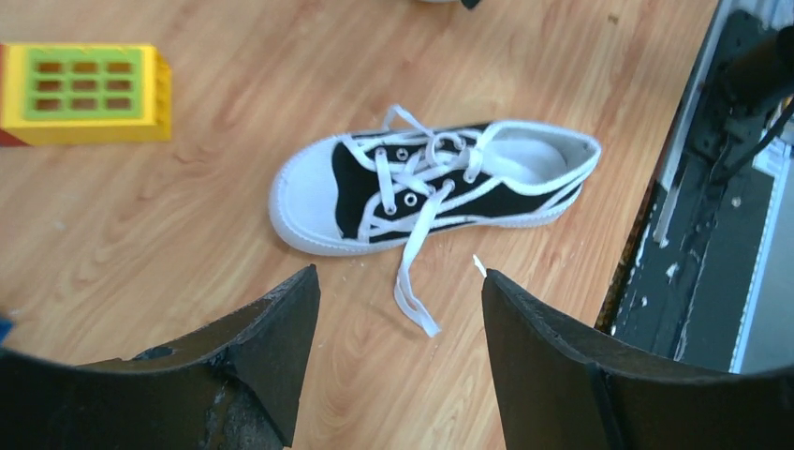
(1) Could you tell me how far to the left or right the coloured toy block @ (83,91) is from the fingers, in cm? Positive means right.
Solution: -23
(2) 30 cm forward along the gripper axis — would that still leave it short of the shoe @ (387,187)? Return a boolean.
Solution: false
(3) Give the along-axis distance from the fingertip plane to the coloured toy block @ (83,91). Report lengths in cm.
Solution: 17
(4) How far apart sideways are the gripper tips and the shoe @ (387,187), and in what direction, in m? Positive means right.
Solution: -0.01
